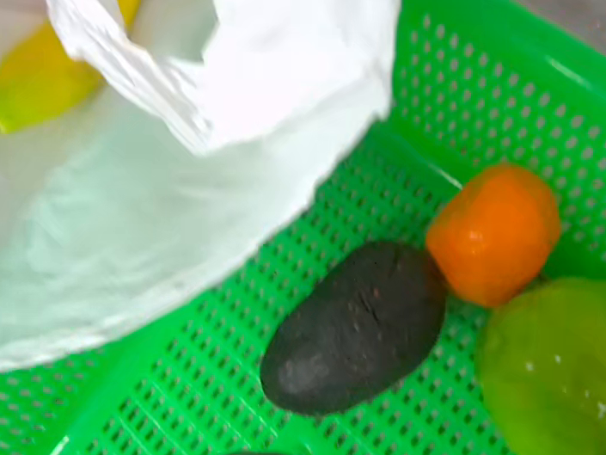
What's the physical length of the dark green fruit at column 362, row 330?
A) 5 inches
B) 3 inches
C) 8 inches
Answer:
B
